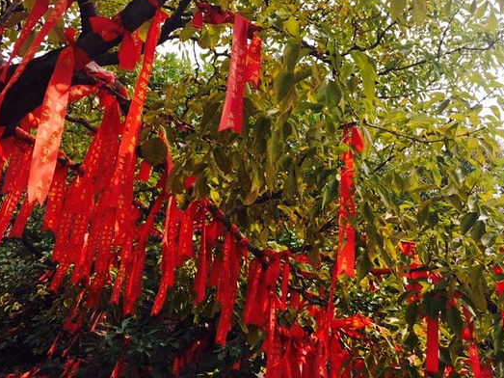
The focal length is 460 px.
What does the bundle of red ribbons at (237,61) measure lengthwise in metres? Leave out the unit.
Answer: 0.304
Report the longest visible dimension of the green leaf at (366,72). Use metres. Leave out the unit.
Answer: 0.113
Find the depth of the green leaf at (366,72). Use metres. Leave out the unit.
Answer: 1.098
